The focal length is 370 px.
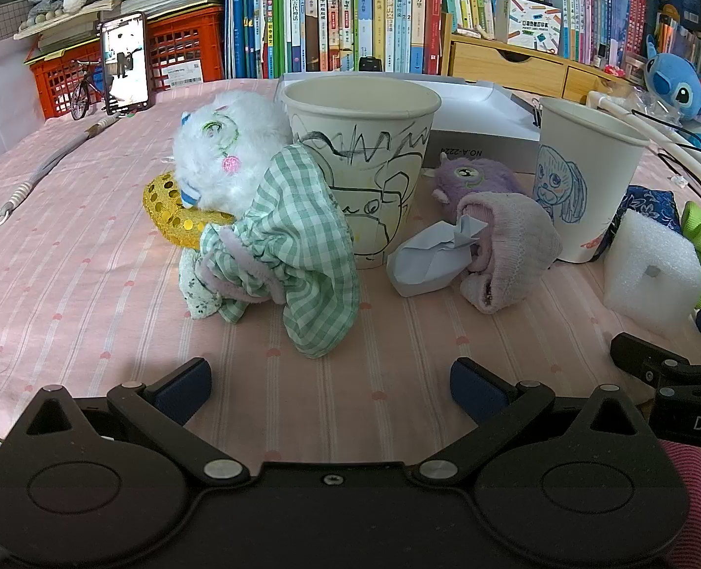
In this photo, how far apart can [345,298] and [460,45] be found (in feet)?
1.855

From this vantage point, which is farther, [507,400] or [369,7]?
[369,7]

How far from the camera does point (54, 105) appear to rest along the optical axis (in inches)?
17.74

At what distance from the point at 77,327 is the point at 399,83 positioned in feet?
0.713

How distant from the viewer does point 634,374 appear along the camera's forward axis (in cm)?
14.1

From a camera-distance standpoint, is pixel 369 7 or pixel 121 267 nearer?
pixel 121 267

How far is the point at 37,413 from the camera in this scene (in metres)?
0.062

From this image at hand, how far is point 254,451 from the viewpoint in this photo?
0.410ft

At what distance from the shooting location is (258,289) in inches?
5.74

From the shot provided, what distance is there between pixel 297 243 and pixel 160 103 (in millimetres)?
482

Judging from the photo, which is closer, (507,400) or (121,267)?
(507,400)

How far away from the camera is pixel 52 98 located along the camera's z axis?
43.8 centimetres

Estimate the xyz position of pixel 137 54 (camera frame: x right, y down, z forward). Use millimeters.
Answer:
(-309, -337, 392)

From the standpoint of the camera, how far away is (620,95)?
1.707 feet

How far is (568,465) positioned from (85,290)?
9.22 inches

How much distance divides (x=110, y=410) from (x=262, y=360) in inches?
3.16

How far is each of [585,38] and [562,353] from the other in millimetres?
702

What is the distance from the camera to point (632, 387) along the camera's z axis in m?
0.140

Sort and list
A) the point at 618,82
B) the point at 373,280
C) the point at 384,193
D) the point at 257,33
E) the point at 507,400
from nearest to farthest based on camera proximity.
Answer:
1. the point at 507,400
2. the point at 384,193
3. the point at 373,280
4. the point at 257,33
5. the point at 618,82

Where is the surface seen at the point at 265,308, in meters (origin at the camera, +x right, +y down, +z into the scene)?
(-0.041, 0.012, 0.176)

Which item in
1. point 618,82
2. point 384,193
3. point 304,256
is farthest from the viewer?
point 618,82

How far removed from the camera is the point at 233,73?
51.0 centimetres

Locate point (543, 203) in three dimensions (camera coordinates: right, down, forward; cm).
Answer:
(11.9, -4.8, 19.9)
